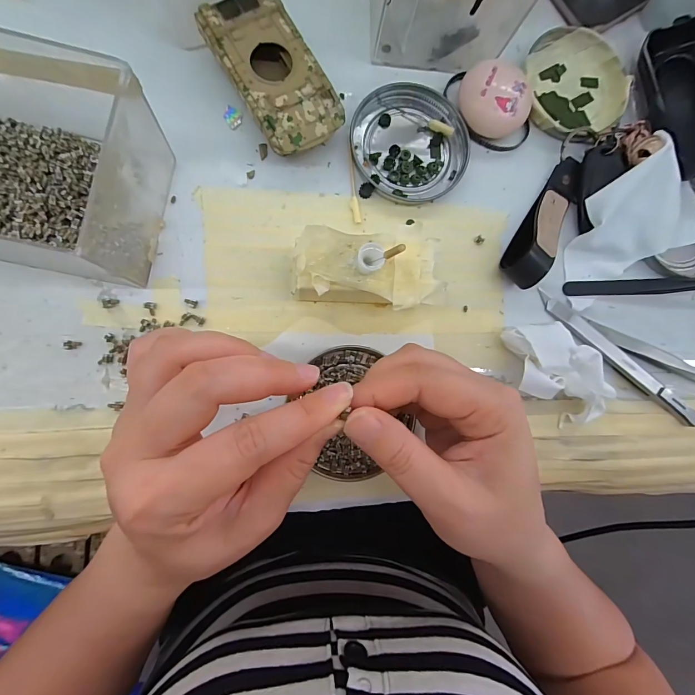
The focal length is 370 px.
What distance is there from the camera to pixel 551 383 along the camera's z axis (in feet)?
0.758

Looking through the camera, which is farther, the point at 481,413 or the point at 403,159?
the point at 403,159

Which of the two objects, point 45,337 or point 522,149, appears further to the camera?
point 522,149

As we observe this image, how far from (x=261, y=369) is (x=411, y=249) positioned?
0.119 m

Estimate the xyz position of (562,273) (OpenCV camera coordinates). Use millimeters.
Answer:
(151, -52, 257)

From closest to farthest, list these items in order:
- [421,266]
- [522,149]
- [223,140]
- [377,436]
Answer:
[377,436] → [421,266] → [223,140] → [522,149]

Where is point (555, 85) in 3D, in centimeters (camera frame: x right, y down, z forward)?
(15.2, -19.1, 26.7)

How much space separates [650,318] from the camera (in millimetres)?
268

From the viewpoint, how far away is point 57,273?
0.214m

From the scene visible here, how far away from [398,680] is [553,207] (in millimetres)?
295

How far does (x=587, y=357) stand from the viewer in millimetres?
234

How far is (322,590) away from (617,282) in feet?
1.034

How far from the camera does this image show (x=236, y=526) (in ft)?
0.493

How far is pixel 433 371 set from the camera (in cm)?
15.7

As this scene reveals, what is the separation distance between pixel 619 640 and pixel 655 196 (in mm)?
314

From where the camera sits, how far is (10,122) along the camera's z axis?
0.689 ft

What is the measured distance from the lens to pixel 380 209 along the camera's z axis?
24.3 cm

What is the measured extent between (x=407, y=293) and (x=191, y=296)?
0.130m

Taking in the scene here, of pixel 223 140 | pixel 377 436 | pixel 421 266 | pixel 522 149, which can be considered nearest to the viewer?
pixel 377 436

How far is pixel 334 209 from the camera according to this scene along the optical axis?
239 millimetres

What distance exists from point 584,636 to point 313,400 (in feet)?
0.799

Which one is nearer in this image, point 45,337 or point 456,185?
point 45,337

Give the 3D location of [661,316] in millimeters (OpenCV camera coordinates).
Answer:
(231, -23, 270)
